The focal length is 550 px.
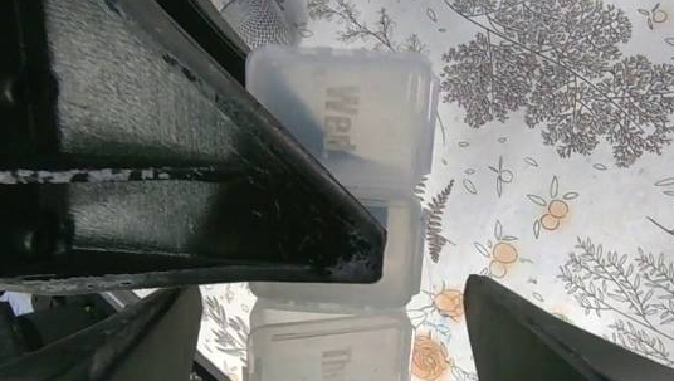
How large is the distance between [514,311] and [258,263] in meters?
0.054

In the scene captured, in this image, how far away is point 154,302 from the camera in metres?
0.120

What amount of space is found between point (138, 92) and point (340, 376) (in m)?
0.081

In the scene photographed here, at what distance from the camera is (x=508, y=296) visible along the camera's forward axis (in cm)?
12.1

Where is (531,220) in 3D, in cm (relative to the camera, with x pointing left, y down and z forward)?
(-10.3, 1.6, 28.7)

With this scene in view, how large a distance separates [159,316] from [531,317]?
0.252ft

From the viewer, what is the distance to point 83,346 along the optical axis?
0.093m

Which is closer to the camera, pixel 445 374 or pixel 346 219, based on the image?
pixel 346 219

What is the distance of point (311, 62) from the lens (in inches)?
4.60

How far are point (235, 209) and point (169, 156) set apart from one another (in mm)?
17

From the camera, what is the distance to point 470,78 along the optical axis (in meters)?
0.301

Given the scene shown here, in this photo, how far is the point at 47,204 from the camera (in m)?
0.113

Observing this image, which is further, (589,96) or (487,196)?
(487,196)

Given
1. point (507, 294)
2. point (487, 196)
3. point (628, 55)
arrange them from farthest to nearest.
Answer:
point (487, 196) → point (628, 55) → point (507, 294)

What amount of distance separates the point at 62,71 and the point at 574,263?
0.252 meters

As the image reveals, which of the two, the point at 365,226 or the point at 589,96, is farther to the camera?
the point at 589,96

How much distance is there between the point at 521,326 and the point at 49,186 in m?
0.099

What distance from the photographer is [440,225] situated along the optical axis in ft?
1.034

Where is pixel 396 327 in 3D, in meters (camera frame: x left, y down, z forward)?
(-0.015, 0.034, 0.134)

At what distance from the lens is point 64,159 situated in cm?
10.6

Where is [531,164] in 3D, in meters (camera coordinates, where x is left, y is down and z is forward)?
(-0.102, -0.013, 0.286)

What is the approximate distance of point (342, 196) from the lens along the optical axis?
0.111m

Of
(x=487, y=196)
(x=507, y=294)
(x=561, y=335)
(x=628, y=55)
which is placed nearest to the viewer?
(x=561, y=335)
